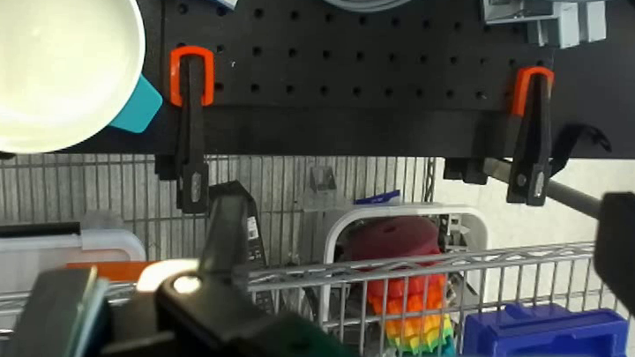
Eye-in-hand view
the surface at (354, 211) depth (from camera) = 1053 mm
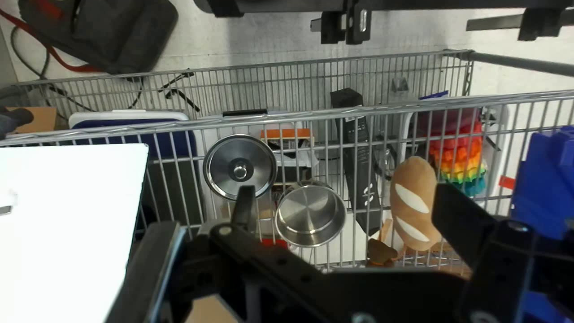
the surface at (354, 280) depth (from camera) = 83 mm
